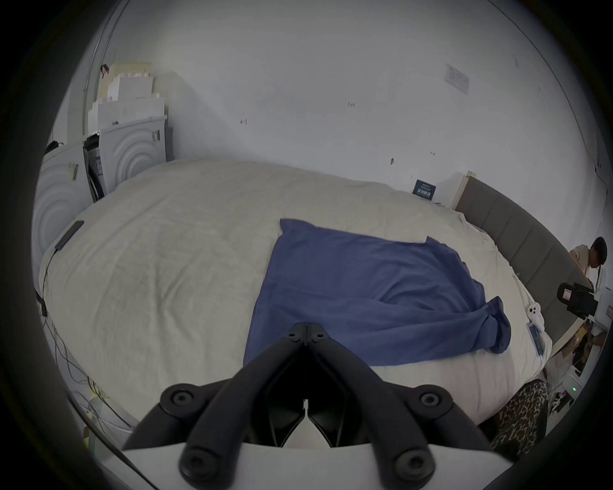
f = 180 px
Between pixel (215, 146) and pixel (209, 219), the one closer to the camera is pixel (209, 219).
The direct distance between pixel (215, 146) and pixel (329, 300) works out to 125.5 cm.
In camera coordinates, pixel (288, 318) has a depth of 26.5 cm.
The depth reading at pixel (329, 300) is 30.7 cm.
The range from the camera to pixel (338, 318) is 28.0 cm.
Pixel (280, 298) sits 29.1 cm from the camera.
